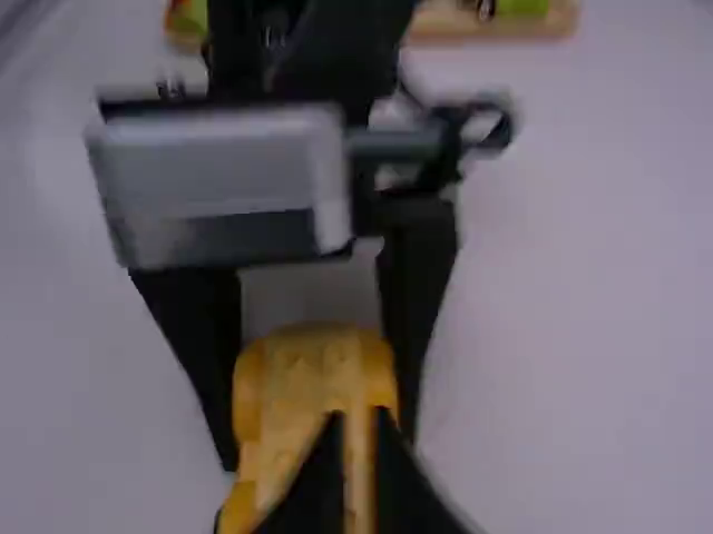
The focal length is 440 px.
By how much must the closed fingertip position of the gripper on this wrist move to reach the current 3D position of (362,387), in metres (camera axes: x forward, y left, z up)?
(0.035, -0.001, 0.000)

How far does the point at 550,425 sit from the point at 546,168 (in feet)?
0.536

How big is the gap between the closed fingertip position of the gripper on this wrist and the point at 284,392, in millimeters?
41

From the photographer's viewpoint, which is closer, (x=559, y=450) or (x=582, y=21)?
(x=559, y=450)

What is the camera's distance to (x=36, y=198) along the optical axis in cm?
24.7

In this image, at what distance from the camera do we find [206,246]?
0.243ft

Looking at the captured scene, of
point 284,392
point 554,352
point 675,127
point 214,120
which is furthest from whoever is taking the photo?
point 675,127

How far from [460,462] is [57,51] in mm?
443

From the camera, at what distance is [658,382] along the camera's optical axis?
18.1 cm

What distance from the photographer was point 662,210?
246 mm

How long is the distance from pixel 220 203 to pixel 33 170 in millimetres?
265

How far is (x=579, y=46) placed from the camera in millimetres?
374

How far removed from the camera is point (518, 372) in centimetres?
18.4

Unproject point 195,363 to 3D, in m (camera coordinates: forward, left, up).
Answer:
(0.133, 0.050, -0.028)

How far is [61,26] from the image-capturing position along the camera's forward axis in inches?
15.17

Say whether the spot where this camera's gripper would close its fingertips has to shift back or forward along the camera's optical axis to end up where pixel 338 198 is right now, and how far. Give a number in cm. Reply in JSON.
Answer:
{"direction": "back", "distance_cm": 2.1}

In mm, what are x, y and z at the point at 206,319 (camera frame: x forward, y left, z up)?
(130, 45, -14)

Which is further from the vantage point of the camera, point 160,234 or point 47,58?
point 47,58

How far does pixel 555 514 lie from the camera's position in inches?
5.91

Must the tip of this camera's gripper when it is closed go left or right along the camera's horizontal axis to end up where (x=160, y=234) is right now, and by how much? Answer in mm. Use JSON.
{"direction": "left", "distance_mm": 33}

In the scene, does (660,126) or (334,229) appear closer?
(334,229)

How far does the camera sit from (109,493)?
0.154 meters

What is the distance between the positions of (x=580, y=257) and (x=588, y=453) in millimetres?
101

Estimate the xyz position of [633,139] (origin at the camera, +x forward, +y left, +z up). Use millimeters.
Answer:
(288, -184, 88)

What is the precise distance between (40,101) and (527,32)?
1.306 ft

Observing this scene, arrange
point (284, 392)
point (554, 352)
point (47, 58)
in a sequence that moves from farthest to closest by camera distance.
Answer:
point (47, 58), point (554, 352), point (284, 392)

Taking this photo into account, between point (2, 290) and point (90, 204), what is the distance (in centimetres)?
6.4
